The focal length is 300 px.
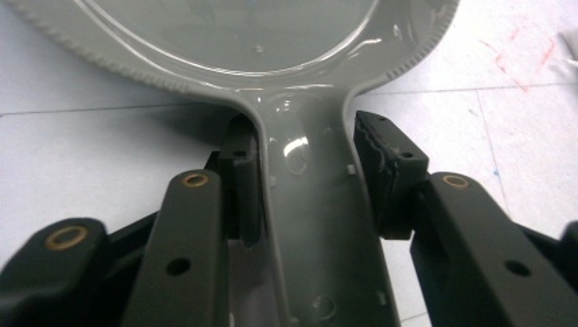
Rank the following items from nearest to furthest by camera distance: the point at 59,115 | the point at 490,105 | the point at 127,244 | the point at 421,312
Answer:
the point at 127,244, the point at 59,115, the point at 421,312, the point at 490,105

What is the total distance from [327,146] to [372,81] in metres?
0.035

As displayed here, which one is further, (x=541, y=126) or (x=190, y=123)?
(x=541, y=126)

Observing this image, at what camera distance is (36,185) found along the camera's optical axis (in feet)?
0.297

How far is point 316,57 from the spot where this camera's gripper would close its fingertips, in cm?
3.8

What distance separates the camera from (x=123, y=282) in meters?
0.062

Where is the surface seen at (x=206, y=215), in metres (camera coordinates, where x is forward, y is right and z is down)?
(0.064, -0.018, 0.011)

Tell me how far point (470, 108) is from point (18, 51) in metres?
0.182

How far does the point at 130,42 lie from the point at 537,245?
12.6 cm

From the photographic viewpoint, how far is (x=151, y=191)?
0.326ft

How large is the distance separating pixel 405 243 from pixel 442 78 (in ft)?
0.263

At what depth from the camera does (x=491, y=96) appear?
0.147 metres

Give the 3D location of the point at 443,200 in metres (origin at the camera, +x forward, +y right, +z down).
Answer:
(0.069, 0.036, 0.009)

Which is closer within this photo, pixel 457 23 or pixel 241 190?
pixel 241 190

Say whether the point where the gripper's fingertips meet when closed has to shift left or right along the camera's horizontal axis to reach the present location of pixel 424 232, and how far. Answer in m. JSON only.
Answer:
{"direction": "right", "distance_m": 0.029}

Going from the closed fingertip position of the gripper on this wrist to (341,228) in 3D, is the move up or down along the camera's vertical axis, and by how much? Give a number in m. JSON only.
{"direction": "down", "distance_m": 0.023}

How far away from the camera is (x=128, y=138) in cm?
10.0

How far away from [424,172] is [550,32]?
0.532ft

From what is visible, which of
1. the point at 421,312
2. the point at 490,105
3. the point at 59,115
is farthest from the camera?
the point at 490,105

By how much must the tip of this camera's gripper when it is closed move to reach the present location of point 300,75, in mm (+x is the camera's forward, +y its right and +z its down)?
(3, 0, -28)

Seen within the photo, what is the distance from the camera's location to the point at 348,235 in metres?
0.082

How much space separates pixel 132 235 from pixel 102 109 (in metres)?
0.053

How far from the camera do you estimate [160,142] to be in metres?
0.103

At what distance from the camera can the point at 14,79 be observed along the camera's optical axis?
3.72 inches

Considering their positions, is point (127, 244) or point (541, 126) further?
point (541, 126)

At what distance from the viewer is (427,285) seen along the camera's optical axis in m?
0.073

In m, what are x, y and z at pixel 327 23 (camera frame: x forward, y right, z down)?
(0.121, 0.016, -0.058)
